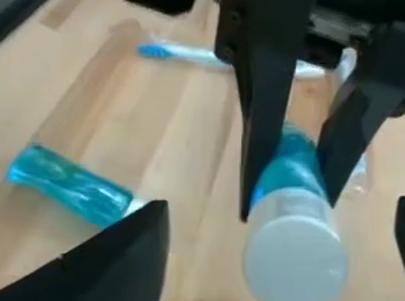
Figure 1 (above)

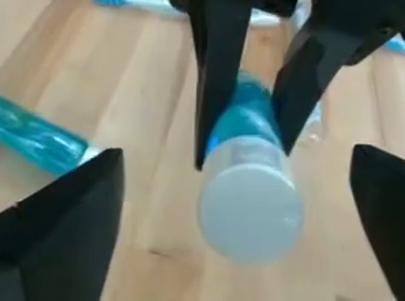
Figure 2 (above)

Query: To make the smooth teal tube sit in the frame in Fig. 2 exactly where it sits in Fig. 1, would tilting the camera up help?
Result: yes
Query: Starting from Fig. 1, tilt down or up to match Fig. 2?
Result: down
